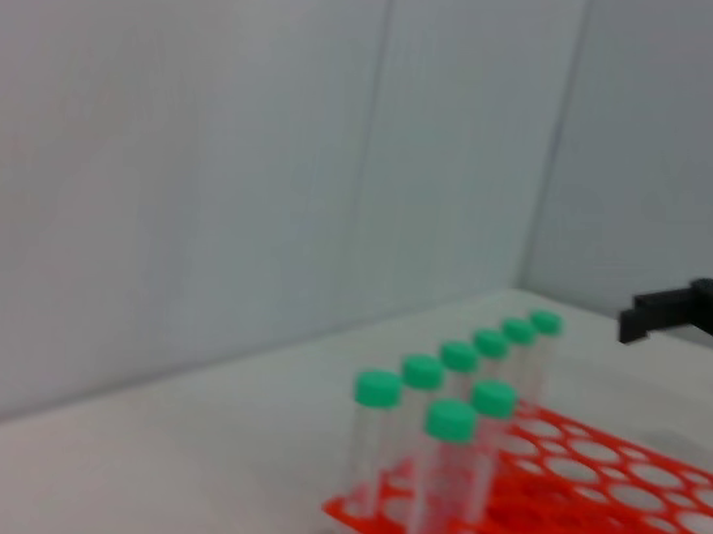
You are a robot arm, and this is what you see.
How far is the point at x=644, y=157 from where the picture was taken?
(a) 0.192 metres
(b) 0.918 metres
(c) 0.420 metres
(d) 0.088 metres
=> (b) 0.918 metres
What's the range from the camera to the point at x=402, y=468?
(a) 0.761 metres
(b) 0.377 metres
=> (b) 0.377 metres
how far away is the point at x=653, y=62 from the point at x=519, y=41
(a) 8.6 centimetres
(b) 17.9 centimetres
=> (b) 17.9 centimetres
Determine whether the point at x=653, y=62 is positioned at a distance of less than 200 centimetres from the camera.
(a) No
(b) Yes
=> (b) Yes
